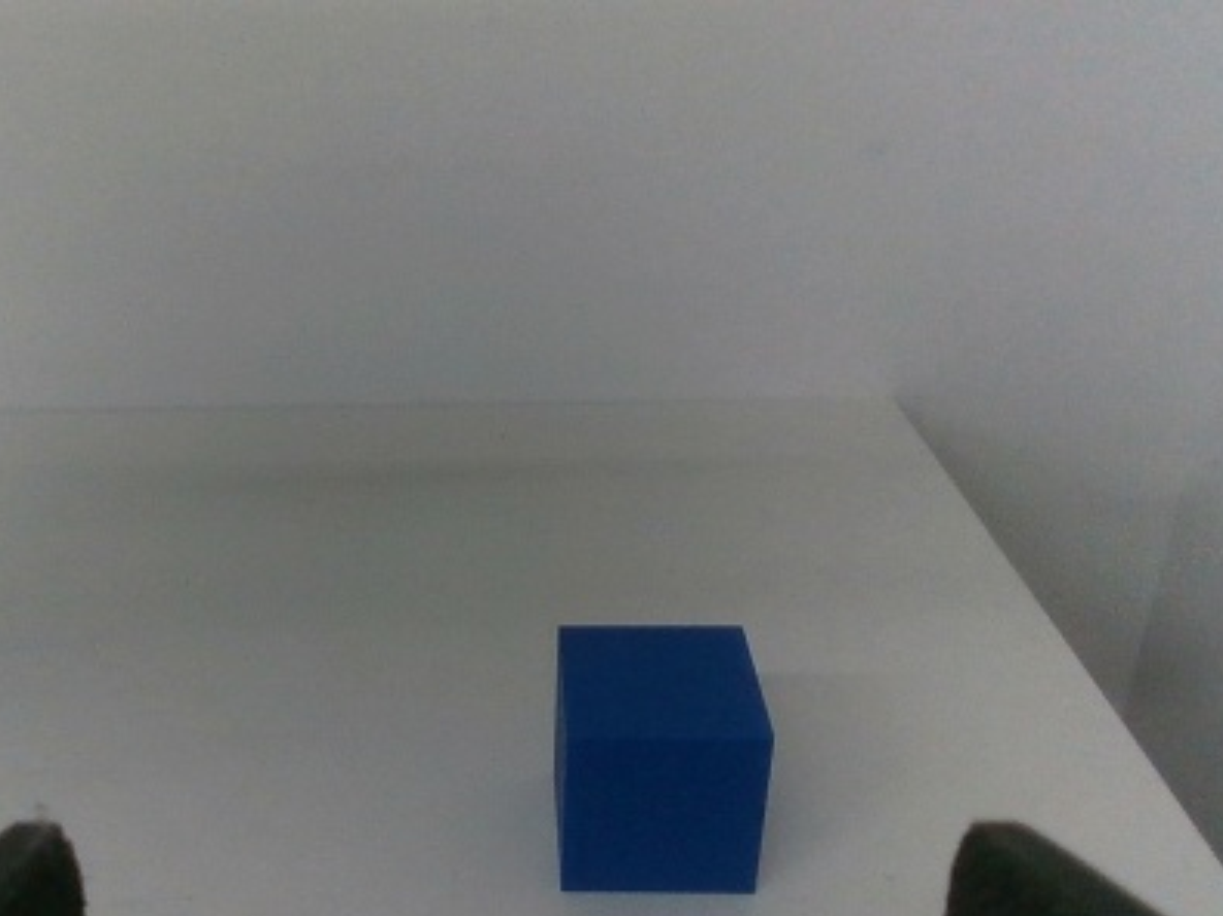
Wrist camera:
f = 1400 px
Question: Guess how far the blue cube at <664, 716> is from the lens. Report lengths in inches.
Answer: It's about 13.2 in away.

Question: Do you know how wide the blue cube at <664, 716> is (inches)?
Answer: 2.0 in, roughly.

